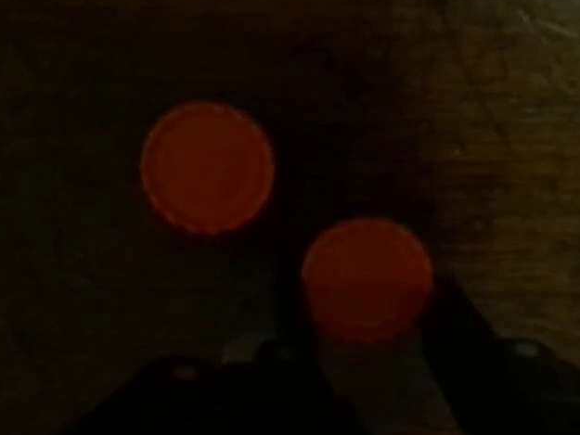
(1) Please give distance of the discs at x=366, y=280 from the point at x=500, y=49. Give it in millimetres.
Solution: Somewhere around 59 millimetres.
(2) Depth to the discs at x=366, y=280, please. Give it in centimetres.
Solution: That's 15.3 centimetres.
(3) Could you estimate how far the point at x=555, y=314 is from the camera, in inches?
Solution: I'd estimate 7.0 inches.
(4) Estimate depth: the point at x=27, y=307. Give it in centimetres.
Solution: Roughly 17.8 centimetres from the viewpoint.
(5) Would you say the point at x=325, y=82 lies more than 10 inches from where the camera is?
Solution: nope
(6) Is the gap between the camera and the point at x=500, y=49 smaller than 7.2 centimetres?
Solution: nope
